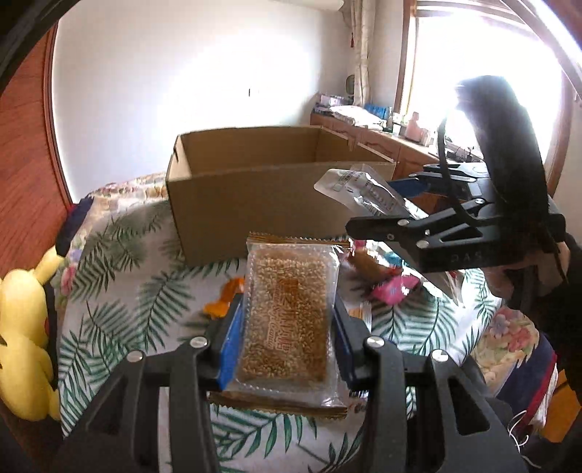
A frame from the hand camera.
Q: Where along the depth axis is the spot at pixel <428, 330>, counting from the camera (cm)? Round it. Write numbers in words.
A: twenty-one centimetres
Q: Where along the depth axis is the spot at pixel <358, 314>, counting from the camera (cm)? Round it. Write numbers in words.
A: twenty-two centimetres
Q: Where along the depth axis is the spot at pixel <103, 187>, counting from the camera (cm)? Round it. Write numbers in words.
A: ninety centimetres
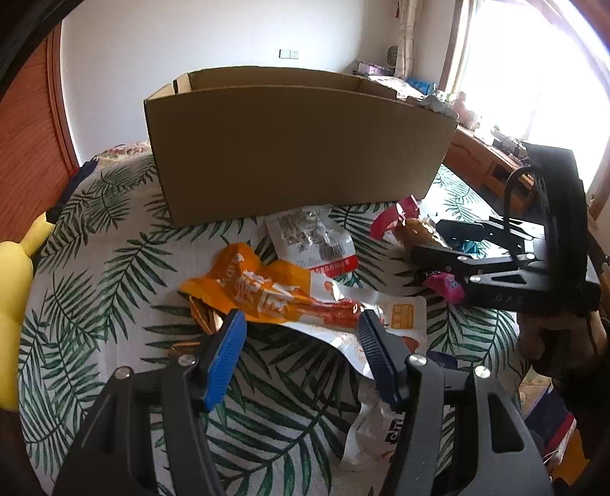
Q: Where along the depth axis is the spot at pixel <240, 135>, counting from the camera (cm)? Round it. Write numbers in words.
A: fifteen centimetres
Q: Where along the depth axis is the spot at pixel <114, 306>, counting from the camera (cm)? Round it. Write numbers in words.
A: thirteen centimetres
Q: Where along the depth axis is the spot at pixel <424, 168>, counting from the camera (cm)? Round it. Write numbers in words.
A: twenty-three centimetres
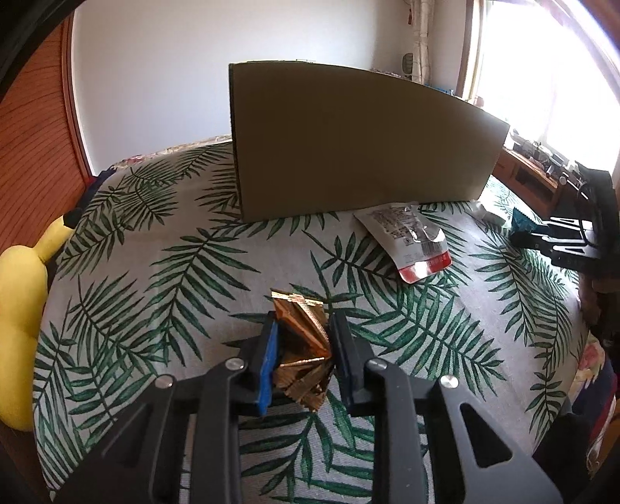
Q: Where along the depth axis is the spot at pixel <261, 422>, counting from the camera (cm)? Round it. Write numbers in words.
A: nine centimetres
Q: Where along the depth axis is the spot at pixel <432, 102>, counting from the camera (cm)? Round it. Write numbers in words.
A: fourteen centimetres
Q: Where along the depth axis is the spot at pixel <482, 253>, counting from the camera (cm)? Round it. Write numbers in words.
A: nineteen centimetres
